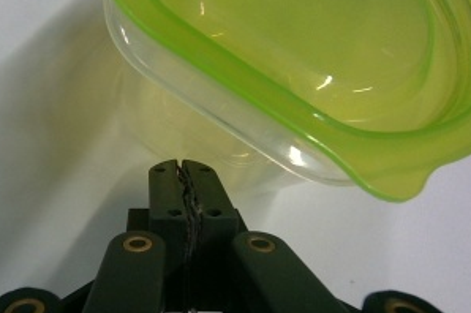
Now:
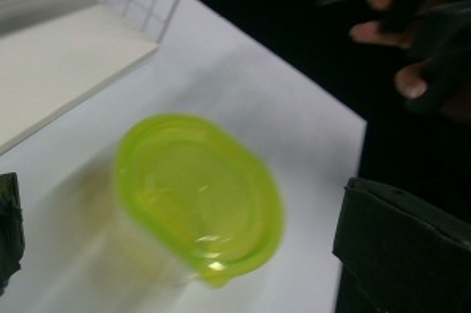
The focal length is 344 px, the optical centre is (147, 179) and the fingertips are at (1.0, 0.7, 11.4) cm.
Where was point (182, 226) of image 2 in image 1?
[283, 56]
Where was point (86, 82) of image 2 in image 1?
out of view
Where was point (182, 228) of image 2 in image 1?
[284, 60]
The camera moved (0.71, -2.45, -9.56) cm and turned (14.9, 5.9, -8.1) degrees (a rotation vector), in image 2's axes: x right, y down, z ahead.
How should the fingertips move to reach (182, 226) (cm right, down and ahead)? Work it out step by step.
Same point in image 1: (283, 56)
Lens distortion: small
With the camera's turn undone = (283, 56) rotated by (-14.9, -5.9, 8.1) degrees = (247, 169)
Parallax in x = 247 - 182 = 65 px
Pixels from centre = 247 - 147 = 100 px
Depth = (focal length × move right - pixels from centre × move ahead) / parallax = (344 × 0.71 - 100 × (-9.56)) / 65 = (244.24 - (-956)) / 65 = 1200.24 / 65 = 18.5 cm
Right of the camera = (x - centre x) × depth / focal length = (182 - 147) × 18.5 / 344 = 1.9 cm
Down from the camera = (y - centre y) × depth / focal length = (226 - 179) × 18.5 / 344 = 2.5 cm
Offset = (right, down, depth) - fingertips = (1.9, 2.5, 18.5) - (1.0, 0.7, 11.4) = (0.9, 1.8, 7.1) cm
If I closed now, would that point be between the fingertips? no
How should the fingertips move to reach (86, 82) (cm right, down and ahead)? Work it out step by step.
Same point in image 1: out of view, so can't triangulate
Depth ≈ 27.9 cm
Right of the camera = (x - centre x) × depth / focal length = (86 - 147) × 27.9 / 344 = -4.9 cm
Down from the camera = (y - centre y) × depth / focal length = (82 - 179) × 27.9 / 344 = -7.9 cm
Offset = (right, down, depth) - fingertips = (-4.9, -7.9, 27.9) - (1.0, 0.7, 11.4) = (-5.9, -8.6, 16.5) cm
If I closed now, would that point be between the fingertips? no
